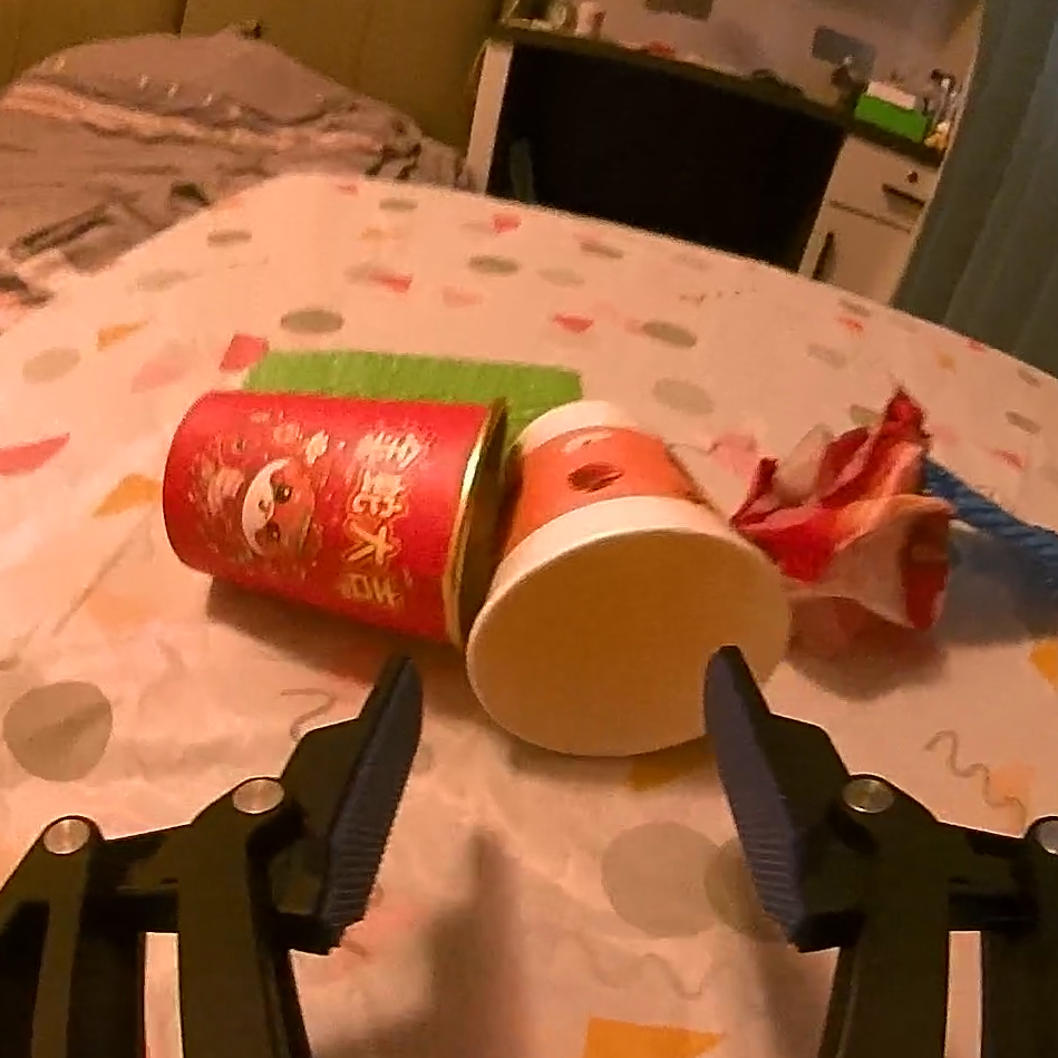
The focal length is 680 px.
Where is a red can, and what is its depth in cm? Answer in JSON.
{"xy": [352, 507], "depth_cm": 14.4}
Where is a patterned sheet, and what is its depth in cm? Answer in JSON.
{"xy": [563, 1030], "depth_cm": 10.9}
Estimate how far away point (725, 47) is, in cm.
147.2
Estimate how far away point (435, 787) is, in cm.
15.0
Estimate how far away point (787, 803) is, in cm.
7.4
